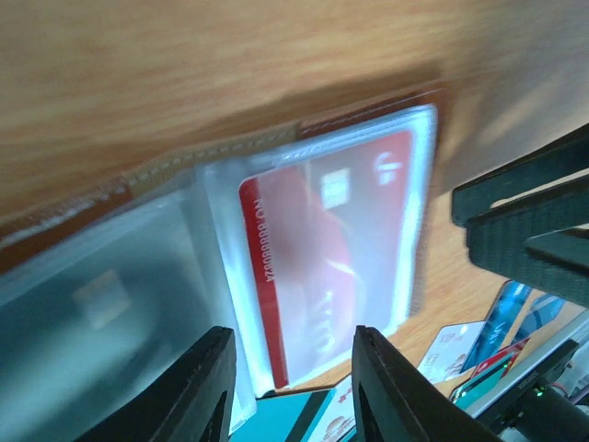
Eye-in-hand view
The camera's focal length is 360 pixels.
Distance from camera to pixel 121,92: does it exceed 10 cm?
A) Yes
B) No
B) No

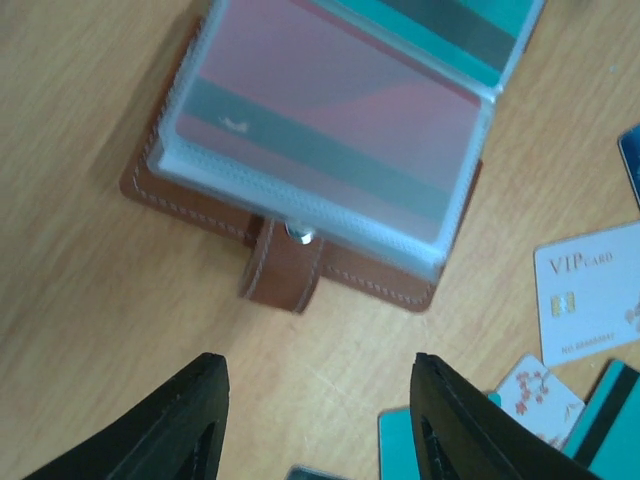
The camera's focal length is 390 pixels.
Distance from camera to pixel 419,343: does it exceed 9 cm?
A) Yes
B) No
A) Yes

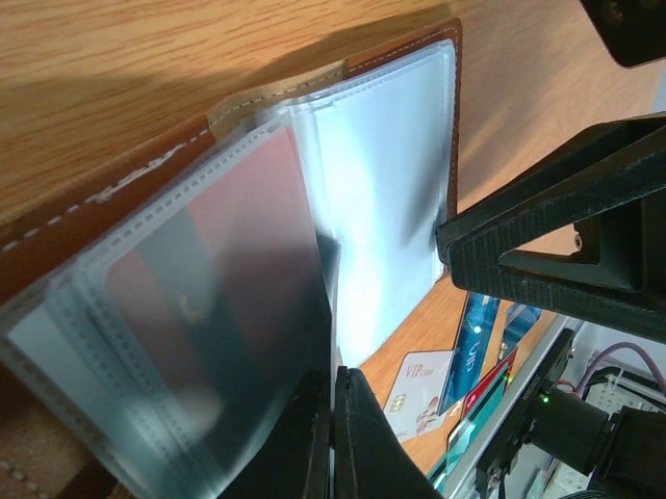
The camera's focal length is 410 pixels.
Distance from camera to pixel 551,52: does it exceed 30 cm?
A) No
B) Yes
A) No

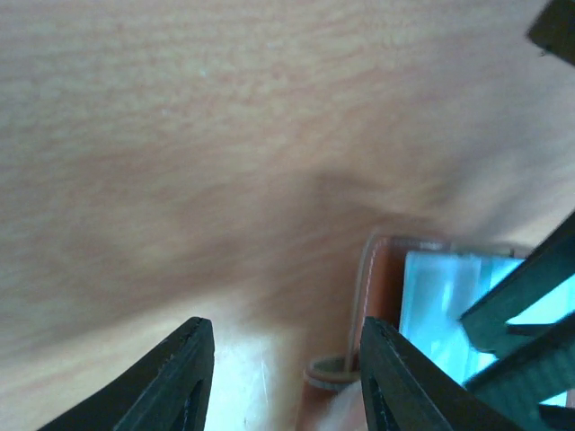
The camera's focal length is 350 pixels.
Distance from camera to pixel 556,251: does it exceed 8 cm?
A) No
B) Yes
B) Yes

